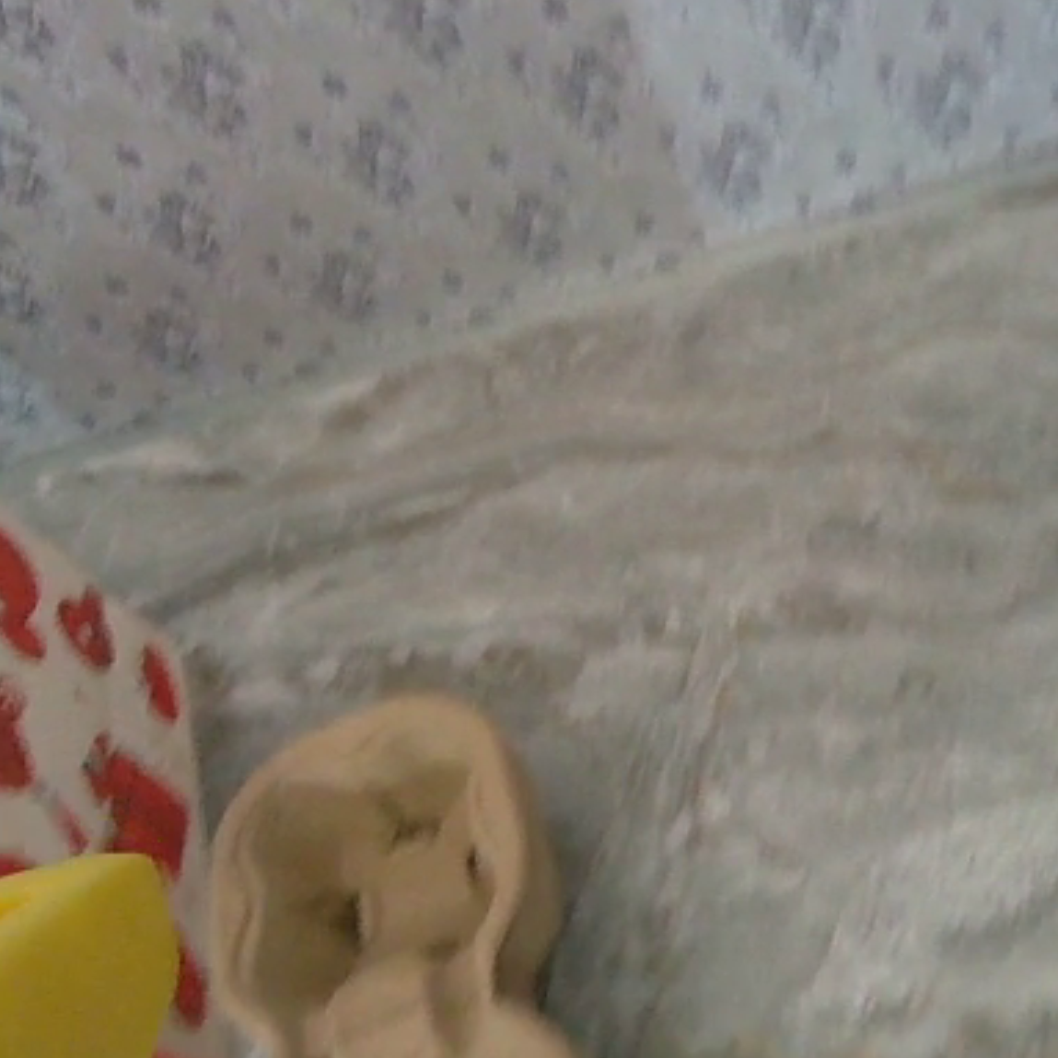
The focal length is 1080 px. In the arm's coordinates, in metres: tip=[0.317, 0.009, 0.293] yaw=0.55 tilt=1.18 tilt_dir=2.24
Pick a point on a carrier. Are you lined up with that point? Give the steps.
Carrier: pixel (385, 932)
Going straight down, the gripper lands: below the image
Error right in the image ≈ -0.187 m
Error up in the image ≈ 0.098 m
Image right, in the arm's axes = (cos(yaw), sin(yaw)) = (cos(0.55), sin(0.55)) = (0.853, 0.523)
Image up, in the arm's axes = (-sin(yaw), cos(yaw)) = (-0.523, 0.853)
Move = error right * image right + error up * image up = -0.187 * (0.853, 0.523) + 0.098 * (-0.523, 0.853) = (-0.211, -0.014) m
Goal = tip + move = (0.317, 0.009) + (-0.211, -0.014) = (0.106, -0.005) m
Distance to move = sqrt((-0.211)^2 + (-0.014)^2) = 0.211 m
Lined up (within 0.02 m)? 0.211 >= 0.02, so no
